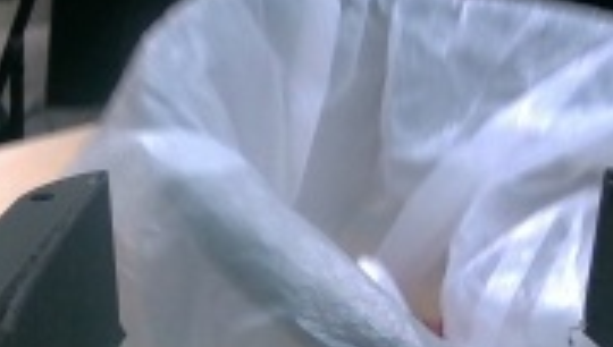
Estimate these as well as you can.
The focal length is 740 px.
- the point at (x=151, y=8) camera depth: 1757 millimeters
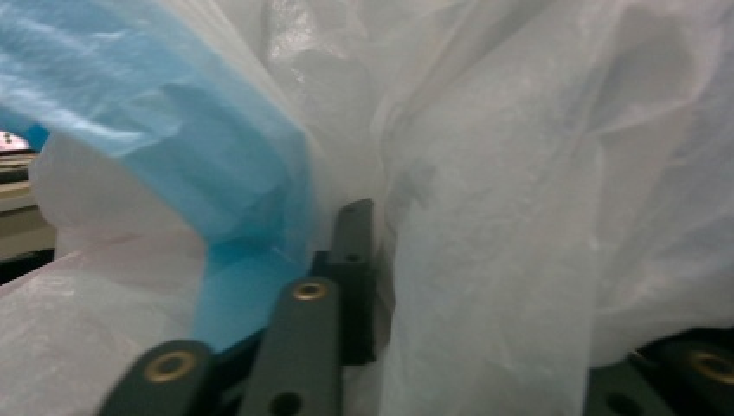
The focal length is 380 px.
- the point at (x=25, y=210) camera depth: 1276 millimeters
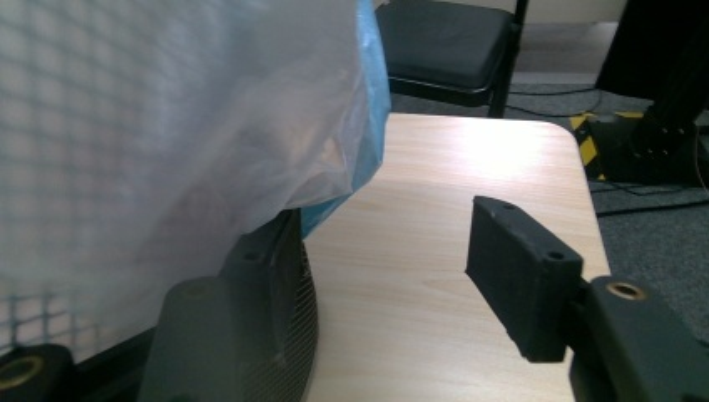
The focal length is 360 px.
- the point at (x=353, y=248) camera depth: 246 millimeters
